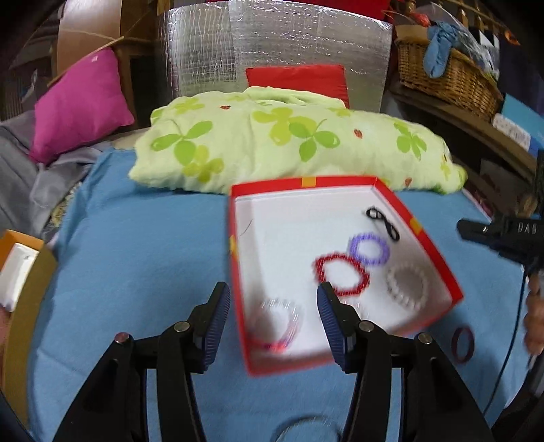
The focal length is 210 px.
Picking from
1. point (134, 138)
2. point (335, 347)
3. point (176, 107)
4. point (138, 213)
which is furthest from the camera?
point (134, 138)

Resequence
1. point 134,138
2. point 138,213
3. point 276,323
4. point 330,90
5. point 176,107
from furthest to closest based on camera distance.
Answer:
point 330,90
point 134,138
point 176,107
point 138,213
point 276,323

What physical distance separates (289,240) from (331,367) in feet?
0.540

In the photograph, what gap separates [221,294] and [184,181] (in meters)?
0.272

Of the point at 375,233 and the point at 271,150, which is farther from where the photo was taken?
the point at 271,150

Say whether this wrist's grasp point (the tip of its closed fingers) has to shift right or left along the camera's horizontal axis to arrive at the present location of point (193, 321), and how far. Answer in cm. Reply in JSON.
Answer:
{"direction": "left", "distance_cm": 3.3}

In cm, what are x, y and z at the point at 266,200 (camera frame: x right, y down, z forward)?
(-0.9, -5.3, 33.0)

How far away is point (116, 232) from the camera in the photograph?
0.932ft

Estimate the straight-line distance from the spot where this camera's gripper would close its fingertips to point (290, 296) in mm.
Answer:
92

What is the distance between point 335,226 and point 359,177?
0.416 feet

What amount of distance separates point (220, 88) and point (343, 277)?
0.897 metres

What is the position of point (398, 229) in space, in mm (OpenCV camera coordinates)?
(201, -6, 288)

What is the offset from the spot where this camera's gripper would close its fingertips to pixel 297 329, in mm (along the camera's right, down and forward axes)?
(25, 59, 58)

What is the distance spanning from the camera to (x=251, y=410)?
0.133 m

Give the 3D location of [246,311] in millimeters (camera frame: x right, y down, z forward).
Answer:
(-26, 79, 200)

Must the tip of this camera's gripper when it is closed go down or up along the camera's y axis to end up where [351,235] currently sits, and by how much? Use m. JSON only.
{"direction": "up", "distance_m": 0.032}

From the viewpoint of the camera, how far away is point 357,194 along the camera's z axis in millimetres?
346

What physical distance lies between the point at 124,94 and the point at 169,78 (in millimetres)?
252

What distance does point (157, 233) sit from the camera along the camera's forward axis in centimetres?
28.3

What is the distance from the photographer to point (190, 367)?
65 mm

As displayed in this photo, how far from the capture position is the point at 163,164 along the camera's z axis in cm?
29.1

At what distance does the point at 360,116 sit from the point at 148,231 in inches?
17.77

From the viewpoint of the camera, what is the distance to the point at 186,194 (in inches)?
13.99

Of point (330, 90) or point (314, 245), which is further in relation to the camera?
point (330, 90)

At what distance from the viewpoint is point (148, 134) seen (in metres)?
0.306

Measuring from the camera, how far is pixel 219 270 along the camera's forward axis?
241 millimetres

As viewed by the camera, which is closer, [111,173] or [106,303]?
[106,303]
